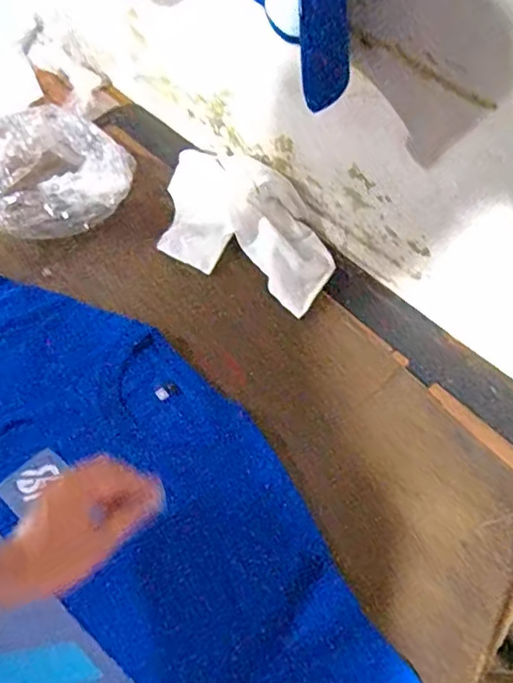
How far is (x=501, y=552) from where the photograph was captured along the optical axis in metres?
0.593

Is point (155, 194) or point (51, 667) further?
point (155, 194)

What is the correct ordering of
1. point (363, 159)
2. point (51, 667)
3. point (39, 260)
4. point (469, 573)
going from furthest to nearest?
point (39, 260) → point (363, 159) → point (469, 573) → point (51, 667)

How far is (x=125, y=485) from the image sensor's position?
48.7 cm

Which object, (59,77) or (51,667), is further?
(59,77)

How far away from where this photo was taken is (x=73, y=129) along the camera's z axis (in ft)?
2.288

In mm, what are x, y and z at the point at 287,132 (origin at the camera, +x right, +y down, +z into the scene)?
(37, -249, 697)

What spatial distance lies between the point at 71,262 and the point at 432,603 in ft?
1.815

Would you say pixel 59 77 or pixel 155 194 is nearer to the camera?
pixel 155 194

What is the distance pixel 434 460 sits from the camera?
2.094 ft

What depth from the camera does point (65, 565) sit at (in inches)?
17.80

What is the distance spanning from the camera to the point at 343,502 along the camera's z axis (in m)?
0.623

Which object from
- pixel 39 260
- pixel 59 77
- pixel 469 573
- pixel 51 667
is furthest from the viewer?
pixel 59 77

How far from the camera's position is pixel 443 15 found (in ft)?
1.609

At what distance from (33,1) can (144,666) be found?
906 millimetres

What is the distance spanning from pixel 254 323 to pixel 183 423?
15.1 cm

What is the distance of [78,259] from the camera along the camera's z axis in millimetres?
725

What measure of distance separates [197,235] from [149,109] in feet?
0.844

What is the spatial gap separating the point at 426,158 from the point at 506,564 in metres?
0.410

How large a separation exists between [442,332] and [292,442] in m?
0.236

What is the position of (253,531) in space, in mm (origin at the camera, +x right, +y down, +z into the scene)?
(-3, 189, 587)

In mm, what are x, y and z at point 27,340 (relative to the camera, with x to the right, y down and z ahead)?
(-256, -1, 652)

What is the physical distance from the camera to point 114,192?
2.423 feet
